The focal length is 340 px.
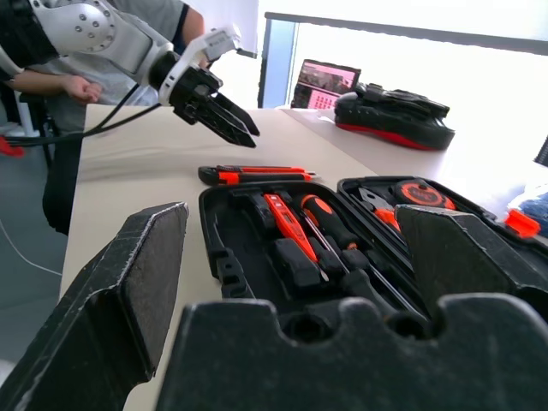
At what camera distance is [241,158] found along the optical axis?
17.61 inches

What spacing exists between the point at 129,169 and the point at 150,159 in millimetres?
34

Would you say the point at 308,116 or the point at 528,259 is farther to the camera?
the point at 308,116

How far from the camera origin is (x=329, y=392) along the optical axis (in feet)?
0.139

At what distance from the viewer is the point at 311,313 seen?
0.054 m

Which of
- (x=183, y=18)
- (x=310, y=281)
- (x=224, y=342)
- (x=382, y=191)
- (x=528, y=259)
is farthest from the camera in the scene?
(x=183, y=18)

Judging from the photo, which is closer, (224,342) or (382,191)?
(224,342)

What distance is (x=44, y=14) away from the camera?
313 mm

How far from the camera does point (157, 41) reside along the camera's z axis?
37.8cm

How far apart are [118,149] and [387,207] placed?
335 mm

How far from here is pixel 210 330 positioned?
0.163 ft

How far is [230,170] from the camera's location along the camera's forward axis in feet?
1.221

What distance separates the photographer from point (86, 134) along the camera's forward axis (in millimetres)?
447

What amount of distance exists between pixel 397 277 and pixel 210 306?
0.746 feet

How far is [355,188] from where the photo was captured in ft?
1.224

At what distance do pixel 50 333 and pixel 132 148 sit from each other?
42.0cm

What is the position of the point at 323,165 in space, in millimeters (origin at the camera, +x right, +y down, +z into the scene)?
(76, -56, 479)

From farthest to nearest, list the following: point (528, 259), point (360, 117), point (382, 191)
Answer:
1. point (360, 117)
2. point (382, 191)
3. point (528, 259)

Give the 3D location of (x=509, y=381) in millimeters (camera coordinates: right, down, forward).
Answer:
(31, 23, 43)

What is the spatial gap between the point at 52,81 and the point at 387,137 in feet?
3.224

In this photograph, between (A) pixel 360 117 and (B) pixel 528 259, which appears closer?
(B) pixel 528 259

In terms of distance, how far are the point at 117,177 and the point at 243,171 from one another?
140mm

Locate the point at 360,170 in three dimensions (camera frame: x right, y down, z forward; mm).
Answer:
(130, -49, 485)
